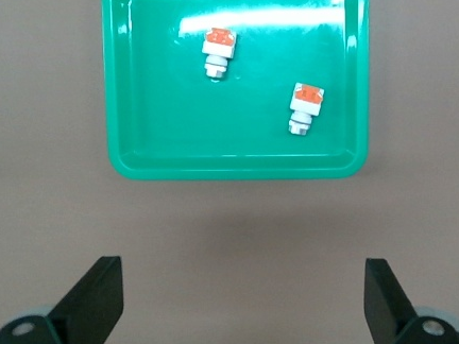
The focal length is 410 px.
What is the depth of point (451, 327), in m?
0.104
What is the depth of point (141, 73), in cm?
54.6
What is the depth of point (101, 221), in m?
0.564
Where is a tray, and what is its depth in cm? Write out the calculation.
Position in the image: (181, 123)
Endpoints: (105, 76), (368, 72)
Size in pixels = sqrt((368 - 105)^2 + (76 - 72)^2) = 263 px
Physical size ≈ 33.1 cm
Distance = focal length * physical size / size in pixels = 410 * 33.1 / 263 = 51.6 cm
